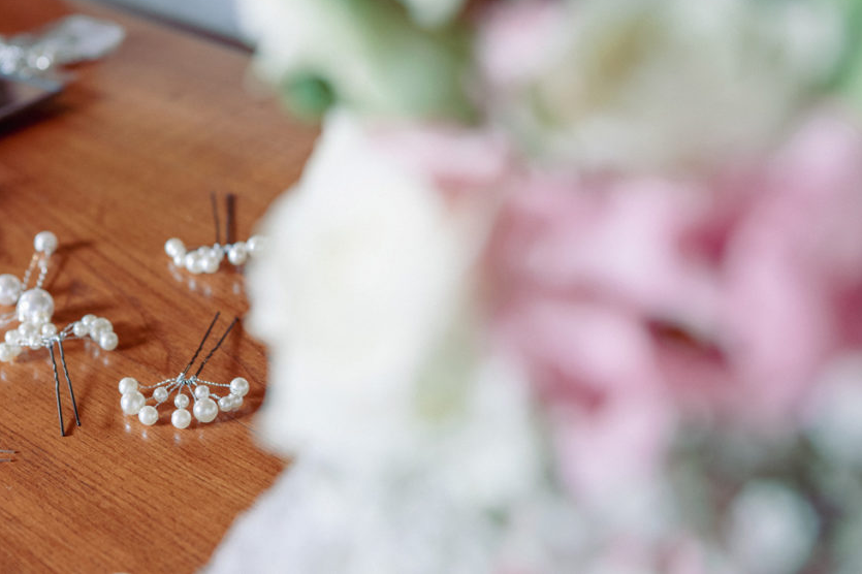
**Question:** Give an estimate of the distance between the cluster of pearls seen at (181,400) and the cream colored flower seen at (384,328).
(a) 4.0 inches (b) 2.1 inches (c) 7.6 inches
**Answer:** c

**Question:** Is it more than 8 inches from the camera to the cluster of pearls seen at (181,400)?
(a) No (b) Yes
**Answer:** b

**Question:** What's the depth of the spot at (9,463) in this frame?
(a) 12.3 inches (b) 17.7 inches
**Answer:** b

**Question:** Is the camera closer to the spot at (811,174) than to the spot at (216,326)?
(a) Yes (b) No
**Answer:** a

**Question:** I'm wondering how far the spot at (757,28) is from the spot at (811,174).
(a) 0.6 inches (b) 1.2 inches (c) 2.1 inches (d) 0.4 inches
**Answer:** b

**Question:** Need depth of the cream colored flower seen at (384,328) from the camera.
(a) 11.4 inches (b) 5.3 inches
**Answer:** a

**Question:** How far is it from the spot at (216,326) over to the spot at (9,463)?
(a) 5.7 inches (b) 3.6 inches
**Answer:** b

